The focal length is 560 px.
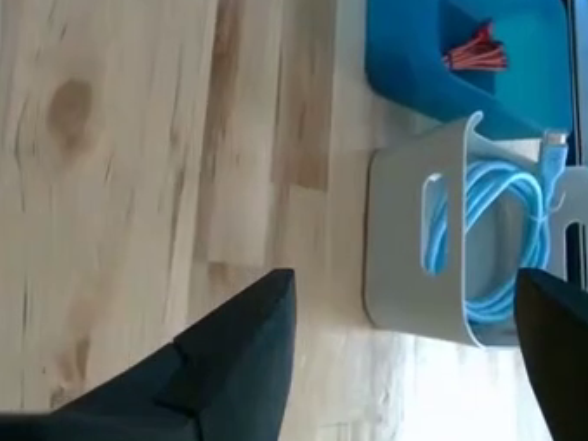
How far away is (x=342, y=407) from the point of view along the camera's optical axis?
338 millimetres

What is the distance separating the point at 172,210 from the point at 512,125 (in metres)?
0.252

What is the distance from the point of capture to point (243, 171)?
308 millimetres

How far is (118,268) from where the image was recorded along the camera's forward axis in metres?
0.261

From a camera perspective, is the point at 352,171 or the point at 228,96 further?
the point at 352,171

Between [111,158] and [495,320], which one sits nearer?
[111,158]

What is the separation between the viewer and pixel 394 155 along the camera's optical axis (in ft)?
1.163

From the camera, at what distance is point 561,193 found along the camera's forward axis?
42.5 cm

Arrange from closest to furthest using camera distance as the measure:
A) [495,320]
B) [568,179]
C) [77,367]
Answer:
[77,367]
[495,320]
[568,179]

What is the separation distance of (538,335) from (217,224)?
219 mm

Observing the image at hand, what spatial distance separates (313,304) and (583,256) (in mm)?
248

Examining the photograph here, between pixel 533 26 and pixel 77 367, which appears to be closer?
pixel 77 367

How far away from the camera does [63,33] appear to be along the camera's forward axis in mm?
254

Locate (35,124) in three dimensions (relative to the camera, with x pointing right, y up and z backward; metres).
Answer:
(-0.106, 0.040, -0.244)

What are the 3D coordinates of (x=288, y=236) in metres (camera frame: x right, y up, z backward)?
(-0.002, -0.009, -0.324)

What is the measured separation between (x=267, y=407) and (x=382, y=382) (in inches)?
11.49

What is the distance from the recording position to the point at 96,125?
0.260m

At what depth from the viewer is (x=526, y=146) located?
18.11 inches

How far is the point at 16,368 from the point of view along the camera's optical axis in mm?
233

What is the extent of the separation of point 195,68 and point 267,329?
23.4 centimetres

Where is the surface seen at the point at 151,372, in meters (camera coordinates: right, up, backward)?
(-0.016, -0.018, -0.069)

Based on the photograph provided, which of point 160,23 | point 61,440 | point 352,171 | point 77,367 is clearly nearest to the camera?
point 61,440

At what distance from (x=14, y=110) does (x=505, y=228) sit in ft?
1.174
